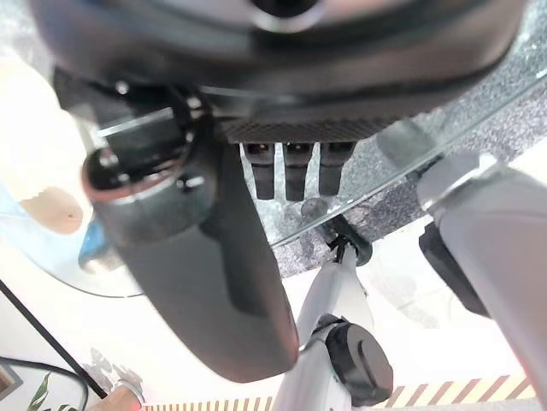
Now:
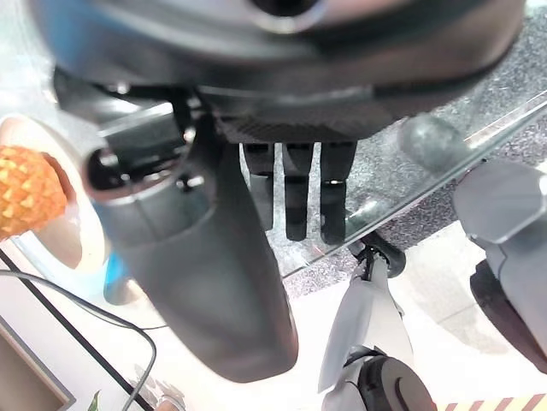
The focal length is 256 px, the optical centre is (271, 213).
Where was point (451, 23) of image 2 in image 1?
on the gripper
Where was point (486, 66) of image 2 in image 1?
on the gripper
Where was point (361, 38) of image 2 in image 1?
on the gripper
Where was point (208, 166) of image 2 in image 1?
on the gripper
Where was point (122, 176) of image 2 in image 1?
on the gripper
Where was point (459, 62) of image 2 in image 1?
on the gripper
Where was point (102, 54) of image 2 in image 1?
on the gripper
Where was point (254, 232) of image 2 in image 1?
on the gripper
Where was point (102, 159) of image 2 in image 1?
on the gripper
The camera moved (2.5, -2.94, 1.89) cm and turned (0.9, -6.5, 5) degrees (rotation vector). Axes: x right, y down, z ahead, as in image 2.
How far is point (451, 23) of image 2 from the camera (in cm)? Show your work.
In image 1: it moves with the camera, so can't triangulate
Estimated depth: about 4.2 cm
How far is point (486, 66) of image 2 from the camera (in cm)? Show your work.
In image 1: it moves with the camera, so can't triangulate
Estimated depth: about 4.9 cm
